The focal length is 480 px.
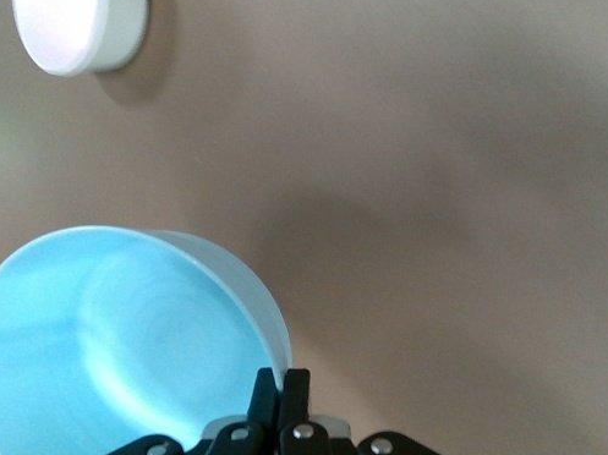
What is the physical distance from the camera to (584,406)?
237 millimetres

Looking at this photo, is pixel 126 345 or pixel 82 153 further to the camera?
pixel 82 153

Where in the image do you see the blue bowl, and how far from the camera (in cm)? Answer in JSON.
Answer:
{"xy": [115, 350], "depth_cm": 21.4}

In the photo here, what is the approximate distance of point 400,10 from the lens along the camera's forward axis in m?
0.266

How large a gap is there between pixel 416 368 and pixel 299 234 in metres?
0.117

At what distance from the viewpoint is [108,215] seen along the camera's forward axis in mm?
458

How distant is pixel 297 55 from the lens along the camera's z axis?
31.1 cm

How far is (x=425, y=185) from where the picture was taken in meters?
0.273

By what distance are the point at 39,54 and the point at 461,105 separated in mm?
331

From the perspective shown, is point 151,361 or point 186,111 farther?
point 186,111

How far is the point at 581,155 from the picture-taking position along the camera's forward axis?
224 millimetres

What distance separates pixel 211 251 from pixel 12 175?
48.1cm

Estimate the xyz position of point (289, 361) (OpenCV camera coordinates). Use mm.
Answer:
(-5, 47, 168)

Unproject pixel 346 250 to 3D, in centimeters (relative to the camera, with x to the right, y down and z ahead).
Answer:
(2.8, 1.5, 30.9)

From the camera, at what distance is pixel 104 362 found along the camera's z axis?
0.214 meters

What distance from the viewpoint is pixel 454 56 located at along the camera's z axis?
0.830 feet

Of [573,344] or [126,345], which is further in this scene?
[573,344]

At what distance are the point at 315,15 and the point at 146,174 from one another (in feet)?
0.682
